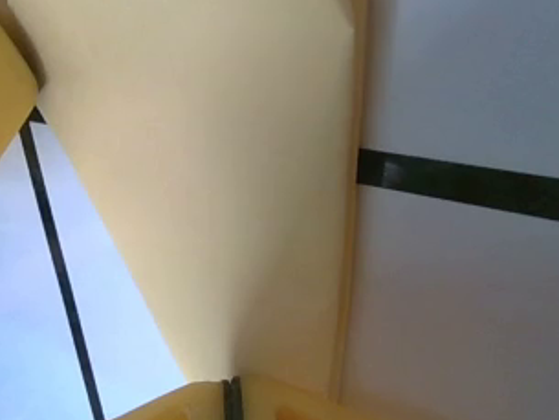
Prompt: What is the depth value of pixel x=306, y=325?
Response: 8.8 cm.

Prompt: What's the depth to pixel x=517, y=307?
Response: 7.1 cm.

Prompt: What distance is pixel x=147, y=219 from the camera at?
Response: 10.1 cm.

